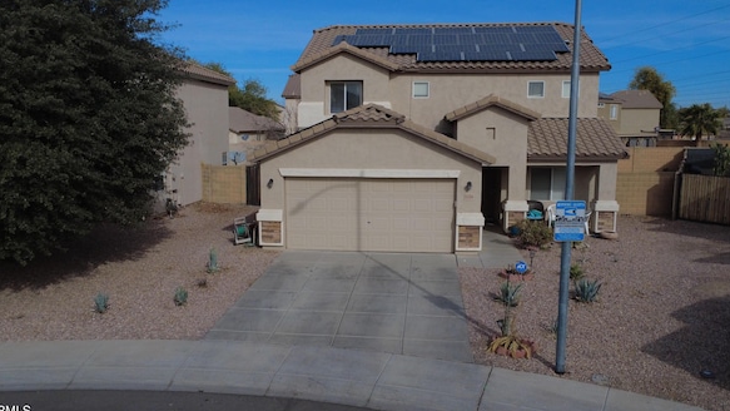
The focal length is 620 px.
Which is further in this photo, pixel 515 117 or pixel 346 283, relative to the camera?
pixel 515 117

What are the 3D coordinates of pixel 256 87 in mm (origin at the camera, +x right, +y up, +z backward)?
(-13210, 14345, -75058)

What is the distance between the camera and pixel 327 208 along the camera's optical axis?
1660 cm

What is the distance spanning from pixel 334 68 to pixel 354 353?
524 inches

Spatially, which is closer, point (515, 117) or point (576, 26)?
point (576, 26)

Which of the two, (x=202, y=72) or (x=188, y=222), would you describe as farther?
(x=202, y=72)

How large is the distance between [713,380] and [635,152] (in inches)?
993

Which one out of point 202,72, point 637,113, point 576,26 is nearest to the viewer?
point 576,26

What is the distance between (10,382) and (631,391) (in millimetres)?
8368

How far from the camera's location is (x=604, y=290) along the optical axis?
12.6 m

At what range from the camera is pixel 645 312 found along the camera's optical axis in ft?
36.7

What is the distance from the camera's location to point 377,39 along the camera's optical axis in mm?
23307

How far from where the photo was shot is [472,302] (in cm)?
1201

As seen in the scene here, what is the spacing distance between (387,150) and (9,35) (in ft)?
29.1

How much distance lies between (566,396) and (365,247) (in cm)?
899

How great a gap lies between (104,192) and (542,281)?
9252 mm

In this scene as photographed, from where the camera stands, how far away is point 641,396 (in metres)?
7.97

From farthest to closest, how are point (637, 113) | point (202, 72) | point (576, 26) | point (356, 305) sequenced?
point (637, 113) → point (202, 72) → point (356, 305) → point (576, 26)

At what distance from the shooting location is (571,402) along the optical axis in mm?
7833

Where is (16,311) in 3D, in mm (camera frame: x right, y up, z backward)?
(-6471, -1967, -11442)

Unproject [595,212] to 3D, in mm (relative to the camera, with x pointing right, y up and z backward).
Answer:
(6993, -209, -18952)

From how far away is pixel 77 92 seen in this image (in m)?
11.4

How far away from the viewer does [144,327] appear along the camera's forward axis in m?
10.6
